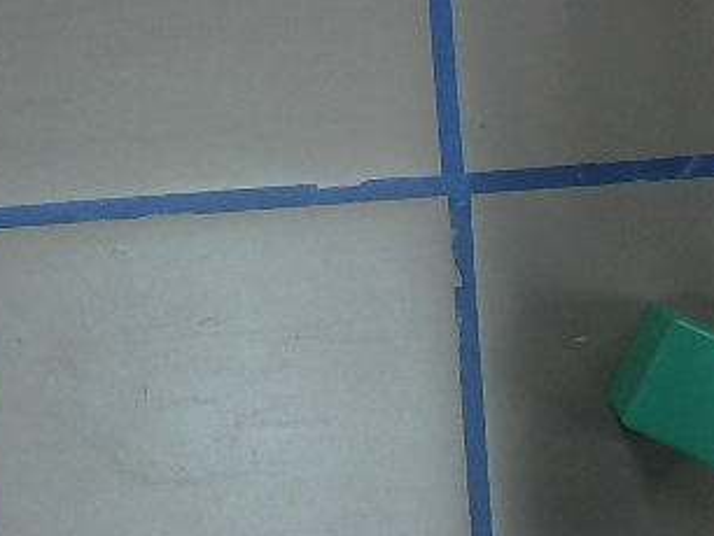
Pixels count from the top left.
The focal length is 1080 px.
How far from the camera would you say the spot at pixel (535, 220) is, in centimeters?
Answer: The depth is 48.4 cm.
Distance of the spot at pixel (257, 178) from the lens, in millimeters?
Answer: About 492 mm.
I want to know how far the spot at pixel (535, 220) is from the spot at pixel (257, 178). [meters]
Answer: Just about 0.127 m.
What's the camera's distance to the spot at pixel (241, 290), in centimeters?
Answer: It's about 49.9 cm away.
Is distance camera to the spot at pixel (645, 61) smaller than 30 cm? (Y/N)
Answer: N
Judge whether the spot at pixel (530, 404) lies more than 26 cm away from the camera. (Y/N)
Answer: Y
